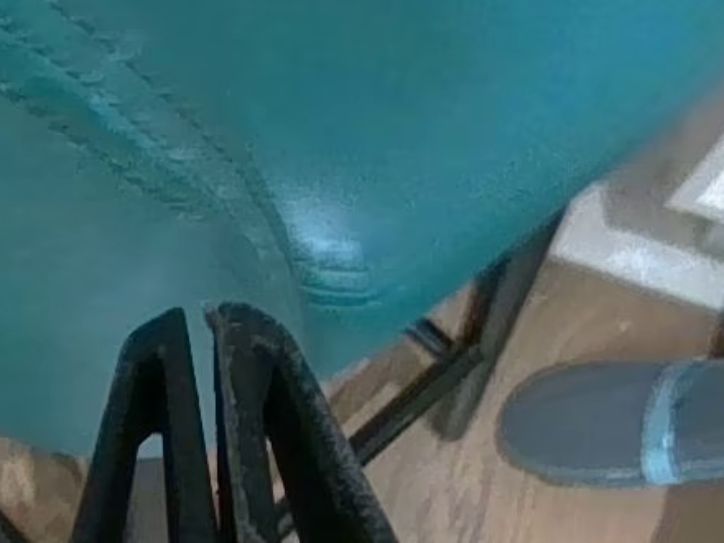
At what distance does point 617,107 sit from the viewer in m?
0.348

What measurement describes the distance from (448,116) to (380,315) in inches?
2.34

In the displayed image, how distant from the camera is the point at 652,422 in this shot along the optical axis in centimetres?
83.9

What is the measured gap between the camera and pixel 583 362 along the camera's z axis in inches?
36.47

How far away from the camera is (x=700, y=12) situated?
0.364 metres

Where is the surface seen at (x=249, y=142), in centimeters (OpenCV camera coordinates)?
(-3.2, -3.5, 29.7)

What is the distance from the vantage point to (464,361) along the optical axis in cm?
74.2

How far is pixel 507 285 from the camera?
71.4 cm

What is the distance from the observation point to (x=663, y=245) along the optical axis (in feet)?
3.433

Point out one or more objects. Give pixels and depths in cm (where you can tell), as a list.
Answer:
- grey slipper (703,420): 82.4 cm
- teal backrest (61,27)

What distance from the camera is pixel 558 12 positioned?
0.342 meters

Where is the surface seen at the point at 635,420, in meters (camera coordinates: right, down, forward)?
(0.199, 0.113, 0.845)
